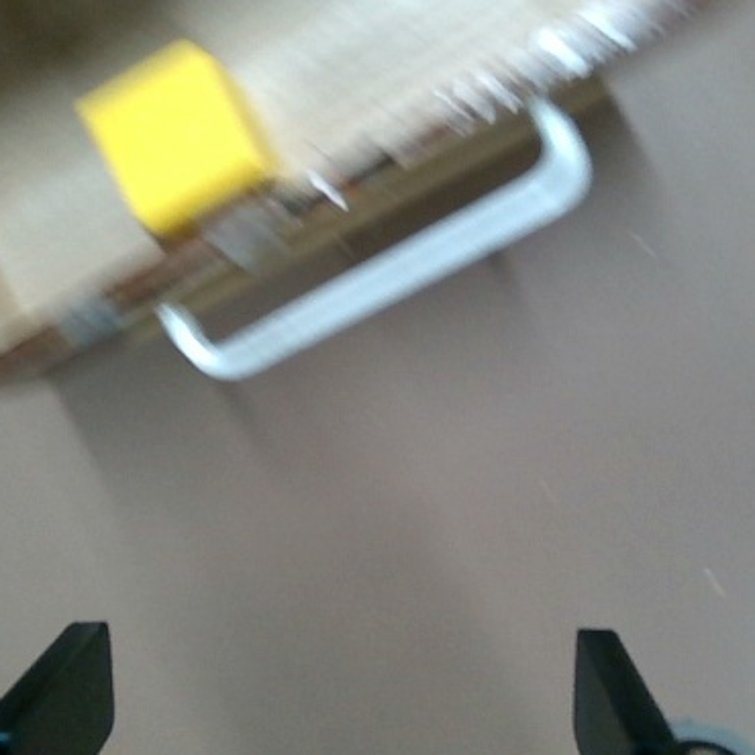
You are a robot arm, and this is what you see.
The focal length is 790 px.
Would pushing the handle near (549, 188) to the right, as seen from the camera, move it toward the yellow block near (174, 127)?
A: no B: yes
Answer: A
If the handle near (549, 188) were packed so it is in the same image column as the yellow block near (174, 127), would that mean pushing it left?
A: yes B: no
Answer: A
